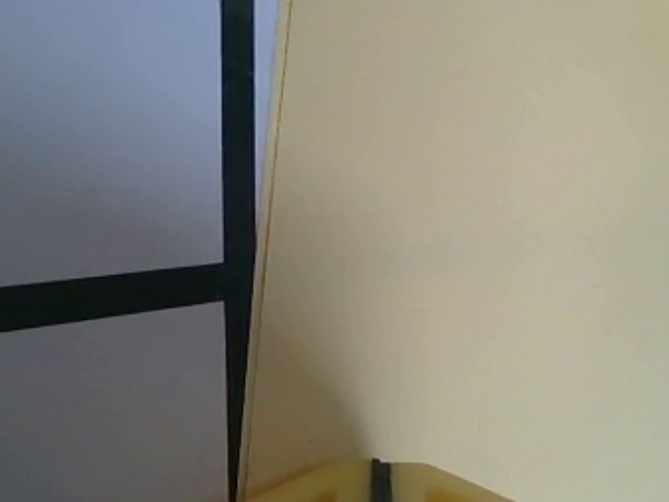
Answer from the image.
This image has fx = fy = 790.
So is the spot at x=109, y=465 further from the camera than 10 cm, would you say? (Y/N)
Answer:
N.
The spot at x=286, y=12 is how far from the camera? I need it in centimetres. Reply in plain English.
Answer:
Measured from the camera, the spot at x=286, y=12 is 8.4 cm away.
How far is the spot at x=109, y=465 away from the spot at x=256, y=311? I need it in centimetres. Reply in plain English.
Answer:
Measured point to point, the spot at x=109, y=465 and the spot at x=256, y=311 are 2.1 cm apart.
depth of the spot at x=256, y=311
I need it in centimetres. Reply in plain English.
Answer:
From the lens, the spot at x=256, y=311 is about 8.6 cm away.
